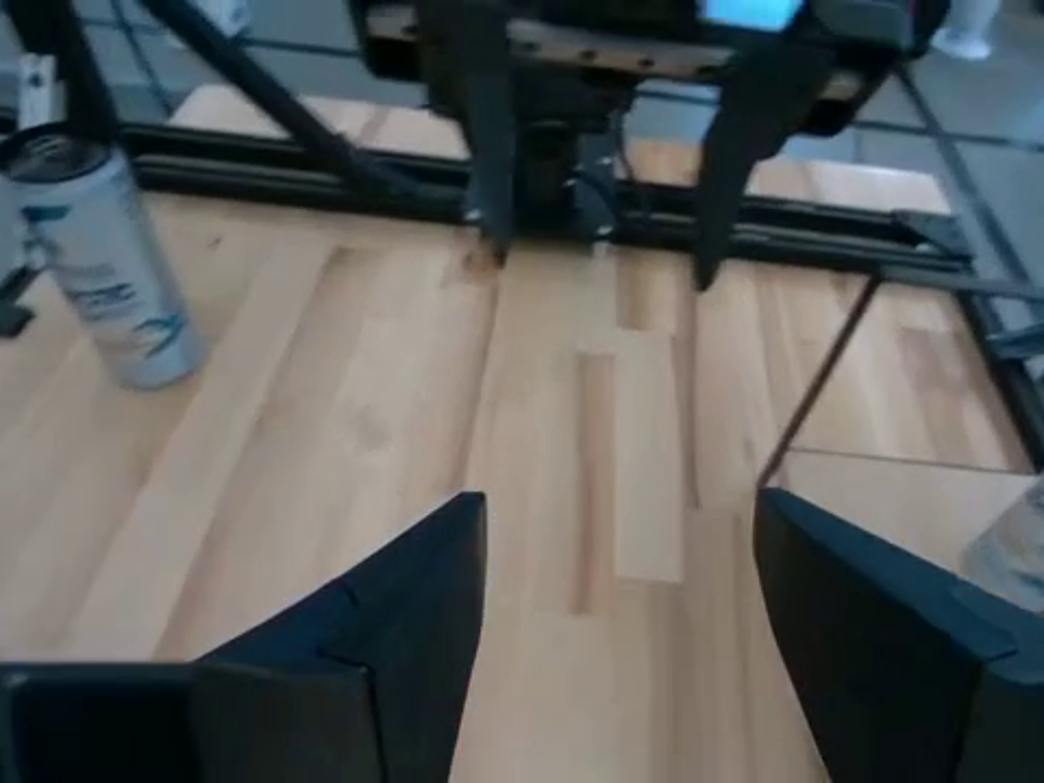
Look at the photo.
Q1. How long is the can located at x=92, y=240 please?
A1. I'd say 158mm.

